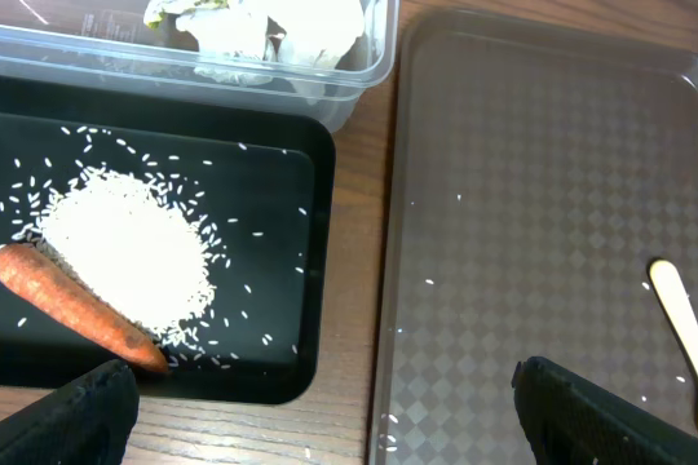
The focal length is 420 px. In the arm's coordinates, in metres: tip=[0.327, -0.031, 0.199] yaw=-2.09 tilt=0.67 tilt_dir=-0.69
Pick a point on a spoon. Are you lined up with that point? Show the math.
Spoon: at (671, 288)
Where the gripper would land if it went straight down: (280, 338)
Gap right in the picture ≈ 0.307 m
Gap up in the picture ≈ 0.041 m
Picture right, in the arm's axes = (cos(yaw), sin(yaw)) = (cos(-2.09), sin(-2.09)) = (-0.496, -0.868)
Picture up, in the arm's axes = (-sin(yaw), cos(yaw)) = (0.868, -0.496)
Move = gap right · picture right + gap up · picture up = 0.307 · (-0.496, -0.868) + 0.041 · (0.868, -0.496) = (-0.117, -0.287) m
Target = tip + move = (0.327, -0.031) + (-0.117, -0.287) = (0.210, -0.318) m
Distance to move = √((-0.117)² + (-0.287)²) = 0.310 m
Lined up (within 0.02 m)? 0.310 ≥ 0.02, so no
